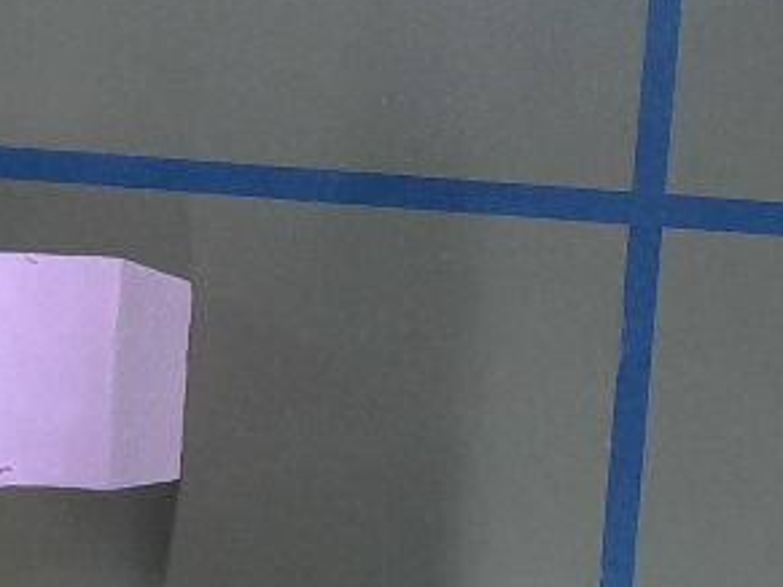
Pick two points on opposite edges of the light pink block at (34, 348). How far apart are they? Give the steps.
Actual span ≈ 5.9 cm
Edge pixels: (26, 482), (40, 253)
Span in pixels = √((40 - 26)² + (482 - 253)²) = 229 px
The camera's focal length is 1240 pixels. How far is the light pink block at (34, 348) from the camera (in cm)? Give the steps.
Depth = focal length · actual span / span in pixels = 1240 · 5.9 / 229 = 31.9 cm
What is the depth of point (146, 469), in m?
0.346
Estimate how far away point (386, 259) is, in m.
0.378
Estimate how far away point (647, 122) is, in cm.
37.6
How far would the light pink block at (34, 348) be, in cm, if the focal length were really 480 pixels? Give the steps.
Depth = focal length · actual span / span in pixels = 480 · 5.9 / 229 = 12.4 cm
